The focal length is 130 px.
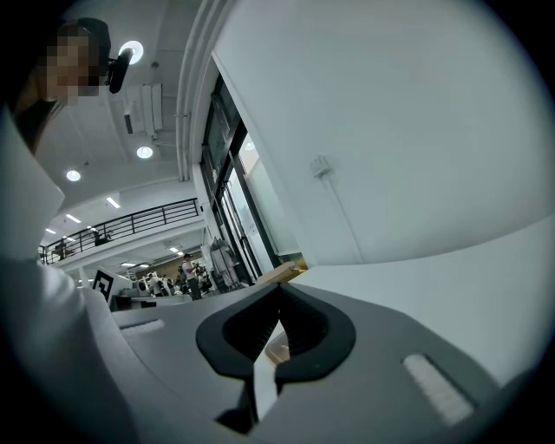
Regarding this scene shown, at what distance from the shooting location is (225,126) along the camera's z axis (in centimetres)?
212.0

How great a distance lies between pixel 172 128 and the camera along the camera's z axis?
118.16 inches

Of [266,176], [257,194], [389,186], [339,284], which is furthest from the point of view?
[257,194]

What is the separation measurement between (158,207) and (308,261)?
211.59 inches

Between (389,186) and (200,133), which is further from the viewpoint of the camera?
(200,133)

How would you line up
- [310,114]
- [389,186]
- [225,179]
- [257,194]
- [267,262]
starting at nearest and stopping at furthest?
[389,186]
[310,114]
[257,194]
[267,262]
[225,179]

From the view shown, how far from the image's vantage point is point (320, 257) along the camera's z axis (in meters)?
0.762

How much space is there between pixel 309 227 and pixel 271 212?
0.989 m

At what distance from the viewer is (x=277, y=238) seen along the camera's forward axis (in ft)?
5.826

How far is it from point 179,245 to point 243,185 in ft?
13.932

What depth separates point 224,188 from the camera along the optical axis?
2852 mm

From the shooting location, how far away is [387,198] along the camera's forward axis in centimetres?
41.2

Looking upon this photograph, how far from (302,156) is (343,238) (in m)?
0.498

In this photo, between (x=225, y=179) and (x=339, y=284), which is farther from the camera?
(x=225, y=179)

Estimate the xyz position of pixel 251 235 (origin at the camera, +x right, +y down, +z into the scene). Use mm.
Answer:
(-471, 328, 2330)

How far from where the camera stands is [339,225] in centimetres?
61.6

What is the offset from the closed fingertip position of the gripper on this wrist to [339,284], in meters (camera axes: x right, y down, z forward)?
(0.262, 0.222, 0.365)

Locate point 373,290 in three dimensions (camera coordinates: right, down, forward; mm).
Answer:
(301, 232, 322)

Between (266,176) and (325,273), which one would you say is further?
(266,176)

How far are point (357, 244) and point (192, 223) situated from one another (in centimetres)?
516.9

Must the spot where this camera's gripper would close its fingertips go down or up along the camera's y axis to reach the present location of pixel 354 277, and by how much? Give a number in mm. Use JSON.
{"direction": "down", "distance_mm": 192}

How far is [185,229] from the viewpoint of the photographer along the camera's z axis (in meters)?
4.151

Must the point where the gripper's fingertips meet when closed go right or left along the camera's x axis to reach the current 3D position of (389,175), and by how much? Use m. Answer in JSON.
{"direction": "right", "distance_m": 0.426}

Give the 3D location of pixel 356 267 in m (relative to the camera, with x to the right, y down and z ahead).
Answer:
(0.358, 0.227, 0.513)

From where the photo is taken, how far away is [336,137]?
503 millimetres

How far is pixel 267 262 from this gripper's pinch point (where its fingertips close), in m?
2.168

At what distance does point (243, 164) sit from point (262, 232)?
46.32 inches
